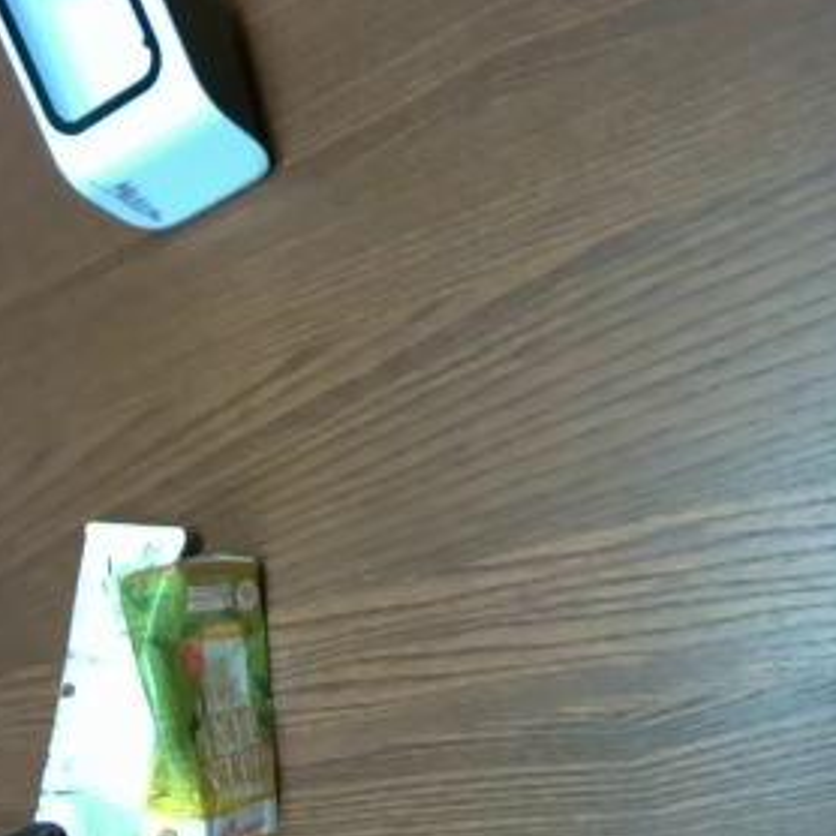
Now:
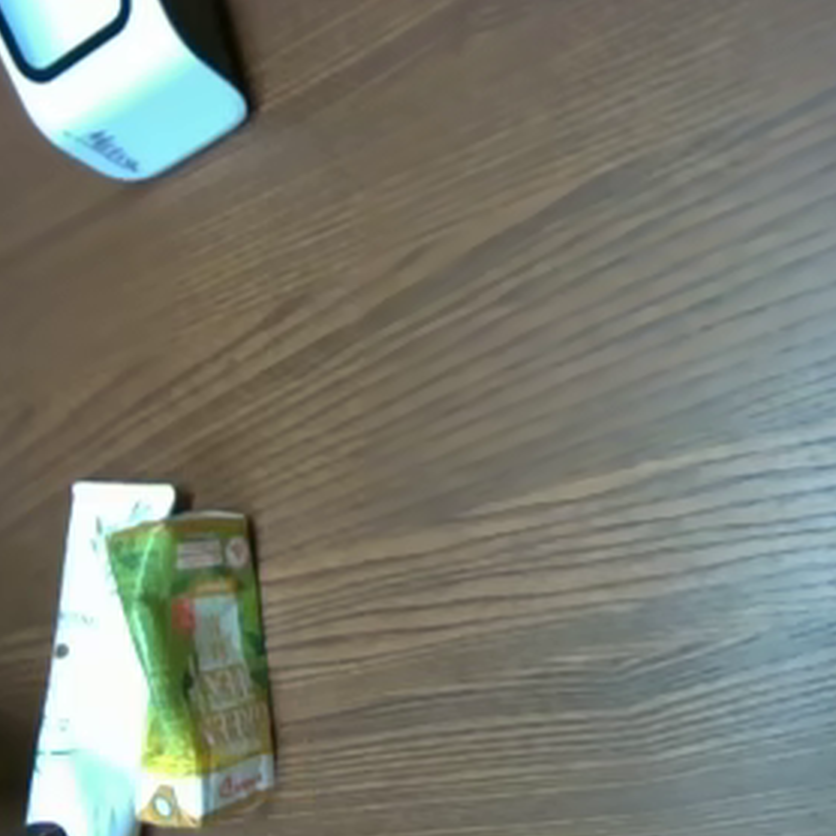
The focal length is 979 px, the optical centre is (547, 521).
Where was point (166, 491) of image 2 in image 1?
[177, 534]
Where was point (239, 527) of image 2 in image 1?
[249, 571]
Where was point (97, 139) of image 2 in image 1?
[122, 190]
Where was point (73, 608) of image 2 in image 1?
[81, 648]
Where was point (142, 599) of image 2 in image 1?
[152, 642]
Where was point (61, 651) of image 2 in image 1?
[68, 690]
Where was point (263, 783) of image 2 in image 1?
[265, 828]
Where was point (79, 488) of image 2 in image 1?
[92, 529]
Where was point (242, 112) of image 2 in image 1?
[264, 166]
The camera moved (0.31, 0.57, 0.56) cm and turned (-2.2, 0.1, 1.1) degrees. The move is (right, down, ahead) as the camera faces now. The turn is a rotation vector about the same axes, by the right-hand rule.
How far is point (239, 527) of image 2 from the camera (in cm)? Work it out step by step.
In image 1: (249, 571)
Lens distortion: small
With the camera's turn undone = (249, 571) rotated by (2.2, -0.1, -1.1) degrees = (248, 539)
Shift in y = 539 − 527 = 12 px
Pixels from centre = 539 − 521 = 18 px
Depth = (focal length × move down − pixels from centre × move ahead) ÷ shift = (979 × 0.57 − 18 × 0.56) ÷ 12 = (558.03 − 10.08) ÷ 12 = 547.95 ÷ 12 = 45.7 cm
